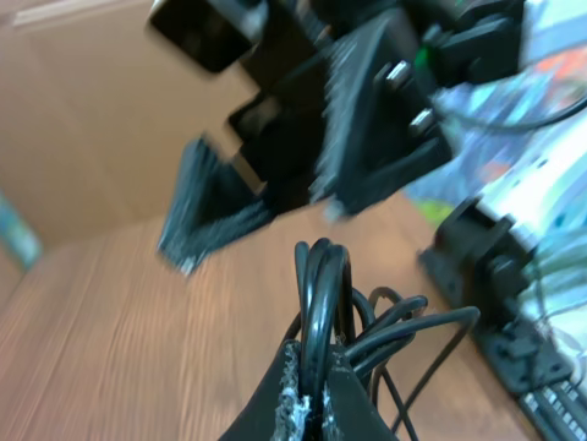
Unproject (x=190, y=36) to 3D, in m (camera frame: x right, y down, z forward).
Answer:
(-0.049, -0.087, 0.191)

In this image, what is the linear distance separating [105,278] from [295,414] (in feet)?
2.657

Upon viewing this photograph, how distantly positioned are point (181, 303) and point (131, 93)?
1.377 feet

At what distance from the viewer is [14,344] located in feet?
2.259

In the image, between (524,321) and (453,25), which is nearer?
(453,25)

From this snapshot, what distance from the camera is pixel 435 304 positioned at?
0.523 metres

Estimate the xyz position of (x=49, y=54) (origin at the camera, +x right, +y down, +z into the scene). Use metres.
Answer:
(-0.435, -0.297, 0.734)

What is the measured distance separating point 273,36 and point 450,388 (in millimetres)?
402

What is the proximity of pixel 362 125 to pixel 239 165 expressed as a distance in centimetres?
12.0

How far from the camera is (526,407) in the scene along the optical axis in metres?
0.373

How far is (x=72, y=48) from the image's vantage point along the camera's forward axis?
0.734 meters

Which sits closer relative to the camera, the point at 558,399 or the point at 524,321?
the point at 558,399

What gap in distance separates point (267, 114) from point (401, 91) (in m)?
0.090

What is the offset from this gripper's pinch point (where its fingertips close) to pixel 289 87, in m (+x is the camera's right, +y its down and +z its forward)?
(-0.007, -0.099, 0.101)

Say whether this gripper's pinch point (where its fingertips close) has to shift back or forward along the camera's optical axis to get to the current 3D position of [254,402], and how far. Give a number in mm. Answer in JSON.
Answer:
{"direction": "back", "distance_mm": 30}

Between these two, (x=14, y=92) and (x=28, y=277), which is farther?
(x=28, y=277)

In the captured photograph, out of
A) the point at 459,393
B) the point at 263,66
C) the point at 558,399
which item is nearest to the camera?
the point at 263,66

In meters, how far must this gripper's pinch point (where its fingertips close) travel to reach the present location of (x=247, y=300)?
0.543

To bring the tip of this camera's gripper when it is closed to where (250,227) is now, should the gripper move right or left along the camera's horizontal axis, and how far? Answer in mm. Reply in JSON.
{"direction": "left", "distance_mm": 30}

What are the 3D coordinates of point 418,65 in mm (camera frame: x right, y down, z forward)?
(51, -63, 158)

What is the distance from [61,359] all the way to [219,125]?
50.6 centimetres

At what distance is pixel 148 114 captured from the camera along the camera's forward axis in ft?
2.666

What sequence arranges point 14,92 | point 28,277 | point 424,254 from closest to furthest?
point 424,254, point 14,92, point 28,277

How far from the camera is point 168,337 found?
1.989 ft

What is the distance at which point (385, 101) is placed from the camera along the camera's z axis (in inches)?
5.86

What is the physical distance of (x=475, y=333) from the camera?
44.5cm

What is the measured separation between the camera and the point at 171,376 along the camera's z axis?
543 mm
